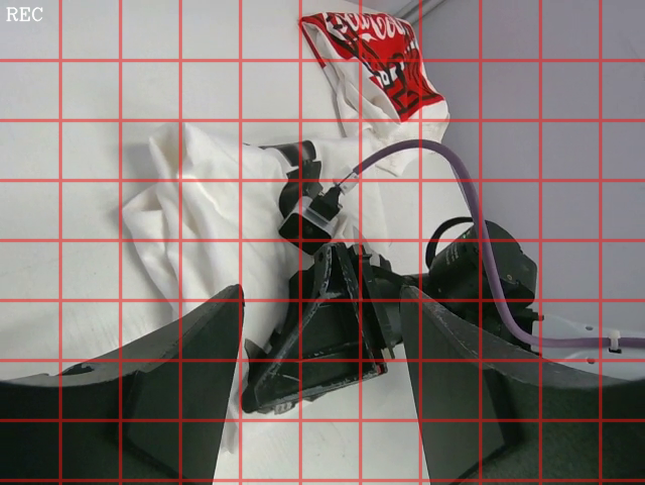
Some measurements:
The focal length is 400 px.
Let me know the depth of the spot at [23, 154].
23.7 cm
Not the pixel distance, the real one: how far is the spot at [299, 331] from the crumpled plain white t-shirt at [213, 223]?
9.9 cm
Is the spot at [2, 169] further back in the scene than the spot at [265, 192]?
no
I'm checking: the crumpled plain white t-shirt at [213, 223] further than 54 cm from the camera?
no
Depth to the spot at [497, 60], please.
65.4 cm
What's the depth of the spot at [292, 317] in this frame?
30.9 cm
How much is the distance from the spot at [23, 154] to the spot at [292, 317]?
20.5 cm
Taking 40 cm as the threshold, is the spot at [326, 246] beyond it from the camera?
no
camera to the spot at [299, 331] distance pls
26.8 cm
